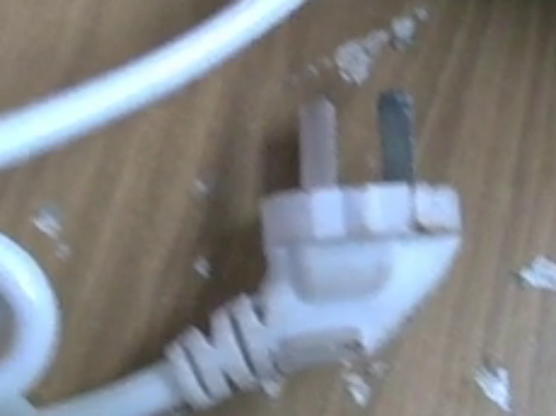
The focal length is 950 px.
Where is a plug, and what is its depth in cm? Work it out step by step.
Location: (356, 255)
Edges: (265, 231), (412, 314)
Apparent size = √((412 - 265)² + (314 - 231)²) = 169 px
Real size ≈ 2.8 cm
Depth = focal length × real size / apparent size = 950 × 2.8 / 169 = 15.7 cm
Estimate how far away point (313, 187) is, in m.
0.172
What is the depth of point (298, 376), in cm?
17.4
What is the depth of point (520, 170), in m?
0.195
